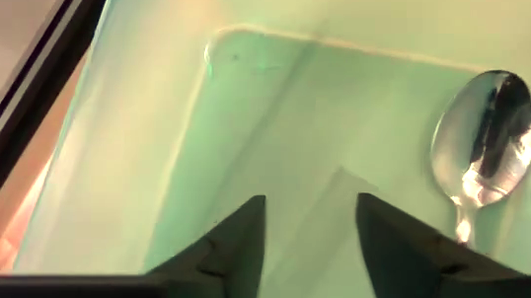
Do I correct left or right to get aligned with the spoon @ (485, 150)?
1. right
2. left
1

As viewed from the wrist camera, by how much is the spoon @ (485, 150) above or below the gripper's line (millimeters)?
up by 9 millimeters

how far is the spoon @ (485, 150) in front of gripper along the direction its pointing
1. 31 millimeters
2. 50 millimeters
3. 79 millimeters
1

